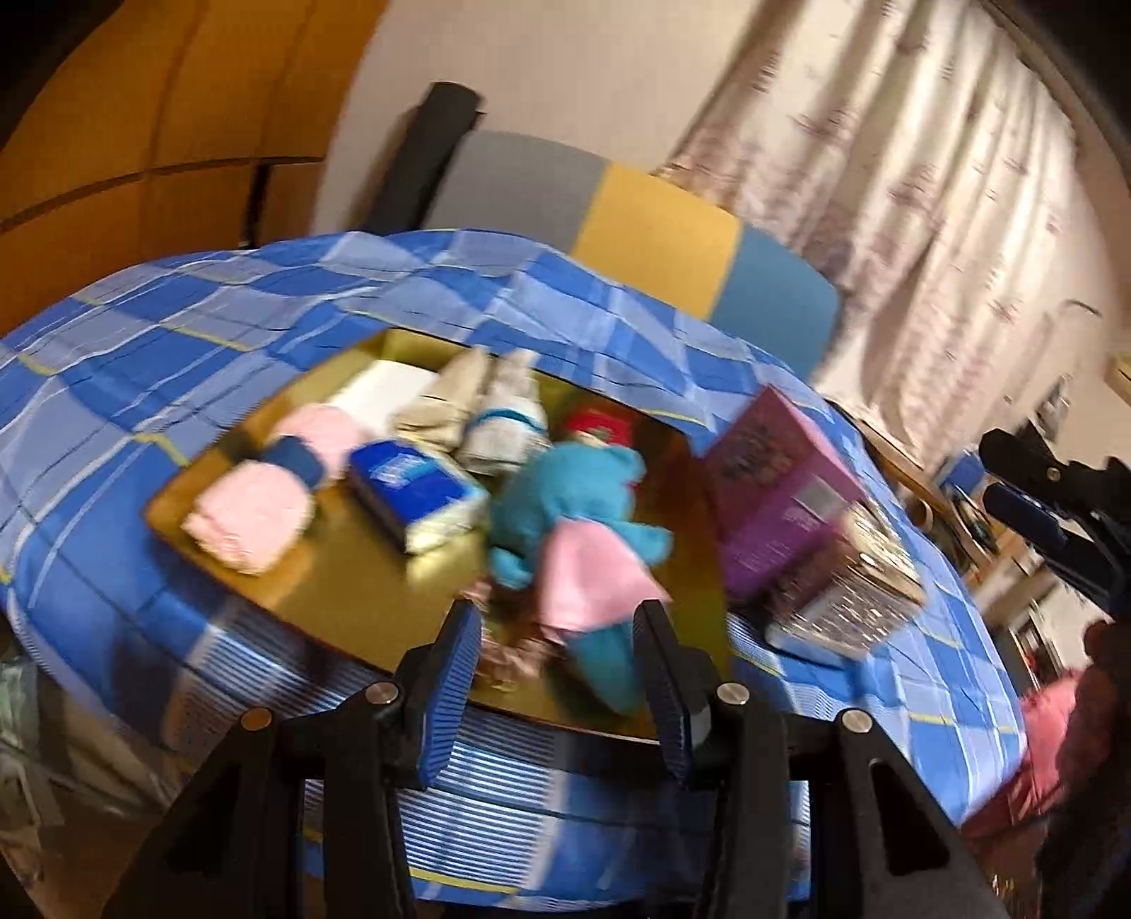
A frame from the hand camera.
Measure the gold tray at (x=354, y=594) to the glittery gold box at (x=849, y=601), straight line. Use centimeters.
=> Looks like 29.7 cm.
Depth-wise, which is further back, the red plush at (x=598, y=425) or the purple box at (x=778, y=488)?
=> The red plush is the farther one.
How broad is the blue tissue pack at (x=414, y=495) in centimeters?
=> Best guess: 5.3 cm.
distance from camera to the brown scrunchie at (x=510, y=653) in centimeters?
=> Its depth is about 17.7 cm.
